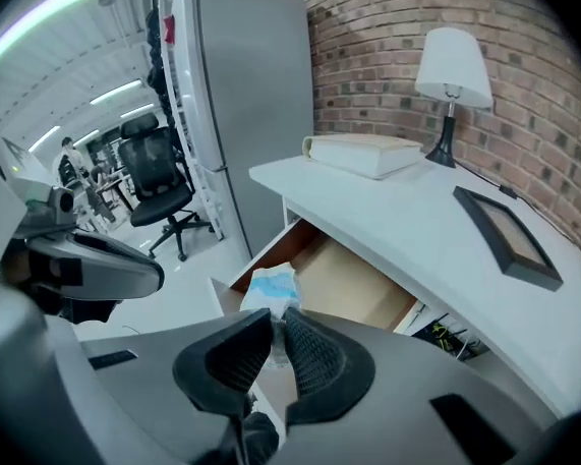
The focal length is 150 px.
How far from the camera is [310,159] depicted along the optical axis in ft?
0.95

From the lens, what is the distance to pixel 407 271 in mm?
95

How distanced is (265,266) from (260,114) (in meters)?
0.58

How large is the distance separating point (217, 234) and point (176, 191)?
52.1 centimetres

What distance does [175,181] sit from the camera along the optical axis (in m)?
1.21

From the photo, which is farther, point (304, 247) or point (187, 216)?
point (187, 216)

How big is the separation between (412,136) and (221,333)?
74.0 centimetres

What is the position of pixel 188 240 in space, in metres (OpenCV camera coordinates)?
(-0.958, 0.078, 1.293)

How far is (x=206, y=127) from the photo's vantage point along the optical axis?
0.44 meters

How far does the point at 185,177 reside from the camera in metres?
1.25

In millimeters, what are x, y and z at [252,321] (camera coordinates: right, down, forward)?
(-24, 57, 89)

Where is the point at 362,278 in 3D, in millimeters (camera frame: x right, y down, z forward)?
(163, 103, 325)

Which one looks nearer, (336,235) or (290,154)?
(336,235)

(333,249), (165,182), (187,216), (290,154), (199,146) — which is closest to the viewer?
(333,249)

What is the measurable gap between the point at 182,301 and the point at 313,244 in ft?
3.19

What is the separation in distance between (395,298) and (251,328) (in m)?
0.32

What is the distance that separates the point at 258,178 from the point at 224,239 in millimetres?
1154

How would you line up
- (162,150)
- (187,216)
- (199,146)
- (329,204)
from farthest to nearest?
(187,216) > (162,150) > (199,146) > (329,204)

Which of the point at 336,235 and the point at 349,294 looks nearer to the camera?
the point at 336,235

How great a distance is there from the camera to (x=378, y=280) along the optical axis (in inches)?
12.17

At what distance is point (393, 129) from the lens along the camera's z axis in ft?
1.59

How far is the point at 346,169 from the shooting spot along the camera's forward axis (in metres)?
0.23

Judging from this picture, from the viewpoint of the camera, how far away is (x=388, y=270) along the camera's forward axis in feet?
0.60
